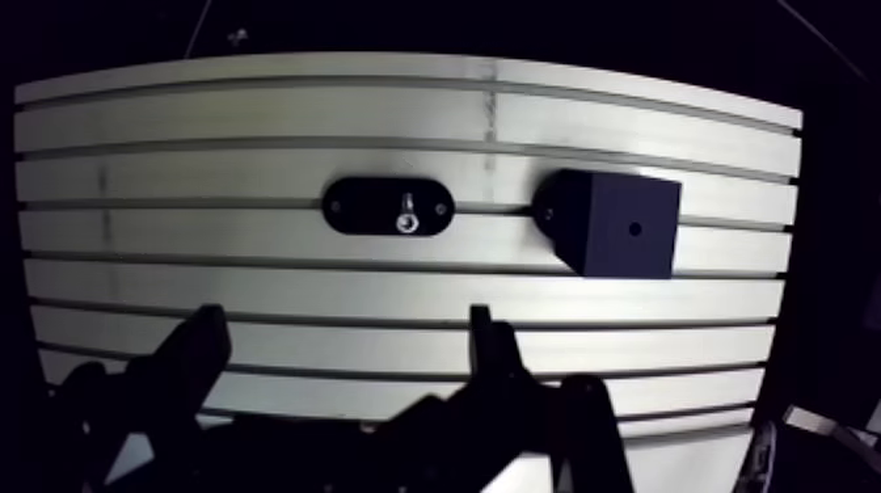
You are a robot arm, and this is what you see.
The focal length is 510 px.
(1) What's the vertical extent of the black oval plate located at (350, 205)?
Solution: 18mm
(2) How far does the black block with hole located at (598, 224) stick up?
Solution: 71mm
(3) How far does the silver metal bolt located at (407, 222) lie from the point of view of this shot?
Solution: 389mm
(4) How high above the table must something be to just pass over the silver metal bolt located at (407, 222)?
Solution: 18mm
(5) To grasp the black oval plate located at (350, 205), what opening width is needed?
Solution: 43mm
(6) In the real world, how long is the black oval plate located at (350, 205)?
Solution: 104mm
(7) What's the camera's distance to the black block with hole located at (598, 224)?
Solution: 341mm
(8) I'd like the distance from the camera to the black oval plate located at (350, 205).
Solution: 388mm
